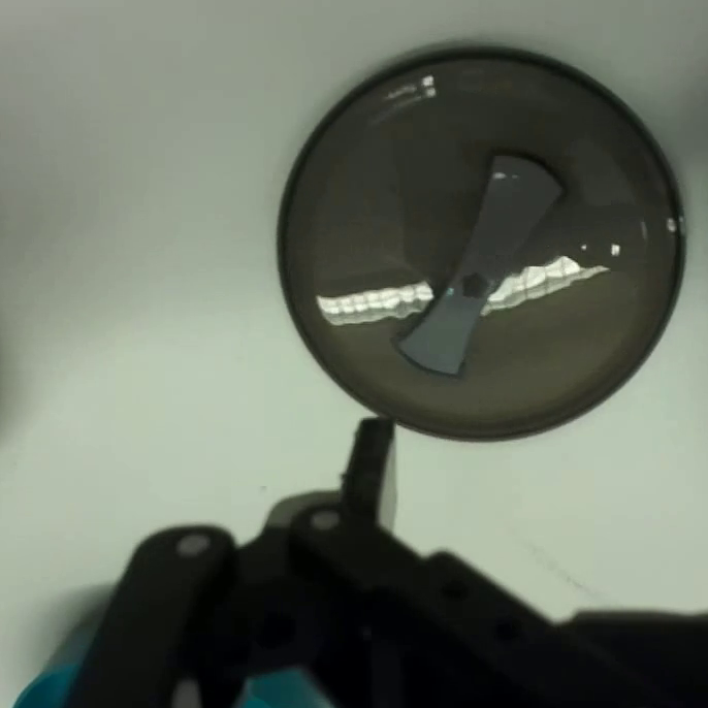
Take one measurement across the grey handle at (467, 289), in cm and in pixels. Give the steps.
True span ~ 6.4 cm
Edge pixels: (426, 368), (534, 162)
Apparent span = sqrt((534 - 426)**2 + (368 - 162)**2) = 233 px
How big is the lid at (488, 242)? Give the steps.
True span ~ 11.0 cm
Edge pixels: (282, 270), (679, 218)
Apparent span = sqrt((679 - 282)**2 + (270 - 218)**2) = 400 px
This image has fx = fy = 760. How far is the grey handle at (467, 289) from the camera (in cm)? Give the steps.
Distance = focal length * true span / apparent span = 760 * 6.4 / 233 = 20.9 cm
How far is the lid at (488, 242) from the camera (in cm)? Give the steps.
Distance = focal length * true span / apparent span = 760 * 11.0 / 400 = 20.9 cm
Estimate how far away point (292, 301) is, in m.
0.219
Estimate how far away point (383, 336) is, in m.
0.219
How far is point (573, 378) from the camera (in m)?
0.220
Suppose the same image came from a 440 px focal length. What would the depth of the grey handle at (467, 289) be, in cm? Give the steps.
Distance = focal length * true span / apparent span = 440 * 6.4 / 233 = 12.1 cm
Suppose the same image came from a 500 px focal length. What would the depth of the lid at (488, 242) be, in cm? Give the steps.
Distance = focal length * true span / apparent span = 500 * 11.0 / 400 = 13.8 cm
